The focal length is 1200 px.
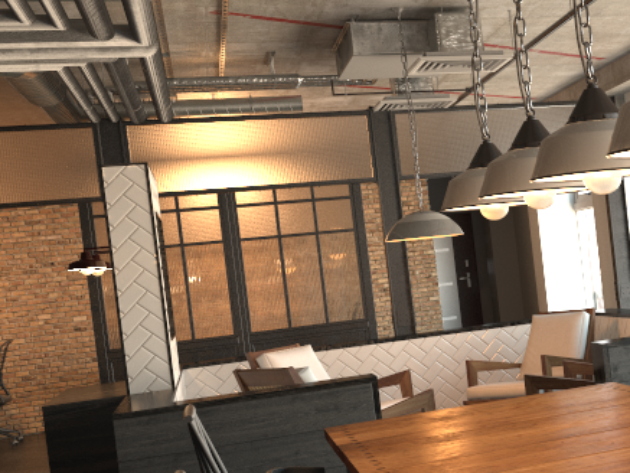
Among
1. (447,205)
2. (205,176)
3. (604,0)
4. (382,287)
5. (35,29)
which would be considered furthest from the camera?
(382,287)

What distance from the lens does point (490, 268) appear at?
17.7 m

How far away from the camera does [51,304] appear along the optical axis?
15473 millimetres

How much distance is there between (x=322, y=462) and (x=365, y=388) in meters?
0.42

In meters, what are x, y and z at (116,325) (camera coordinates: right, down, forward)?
(-1.54, 0.76, 11.82)

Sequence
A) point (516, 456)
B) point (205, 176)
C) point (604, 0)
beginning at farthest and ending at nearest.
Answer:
point (205, 176), point (604, 0), point (516, 456)

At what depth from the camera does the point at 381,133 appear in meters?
11.0

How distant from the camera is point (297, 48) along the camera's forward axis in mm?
10016

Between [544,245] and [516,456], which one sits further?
[544,245]

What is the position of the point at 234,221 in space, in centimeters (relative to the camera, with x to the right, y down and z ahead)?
(-65, -13, 1190)

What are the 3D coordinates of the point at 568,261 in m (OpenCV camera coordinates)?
(2.81, 0.29, 14.68)

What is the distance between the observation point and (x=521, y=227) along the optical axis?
17.1 metres

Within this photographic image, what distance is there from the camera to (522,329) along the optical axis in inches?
403

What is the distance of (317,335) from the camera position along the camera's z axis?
11.9 metres

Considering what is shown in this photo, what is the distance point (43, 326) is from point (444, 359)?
6414 millimetres

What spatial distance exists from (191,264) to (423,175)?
2.20 meters

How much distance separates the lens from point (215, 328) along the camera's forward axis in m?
11.9

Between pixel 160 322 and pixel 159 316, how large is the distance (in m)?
0.03

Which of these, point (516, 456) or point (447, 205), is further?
point (447, 205)

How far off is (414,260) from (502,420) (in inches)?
446

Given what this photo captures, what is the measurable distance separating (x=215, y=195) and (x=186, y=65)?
1.62 meters

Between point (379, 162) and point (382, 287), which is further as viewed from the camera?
point (382, 287)

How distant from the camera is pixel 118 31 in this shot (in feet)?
24.2
